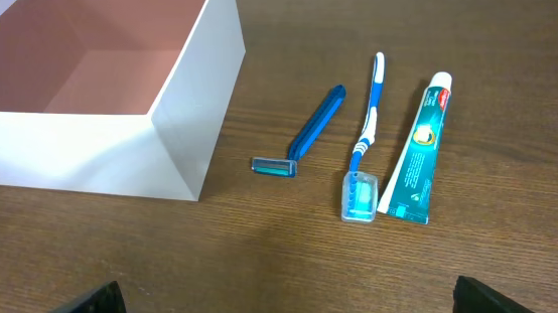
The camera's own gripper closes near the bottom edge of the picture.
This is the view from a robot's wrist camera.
Is the fingertip distance to the blue razor located at column 270, row 166 shorter than 0.4 m?
Answer: yes
which way to nudge the arm for the blue-and-white toothbrush, left or right
Answer: right
How much reach is still needed along the approach axis to get level with the blue-and-white toothbrush?
Answer: 0.135 m
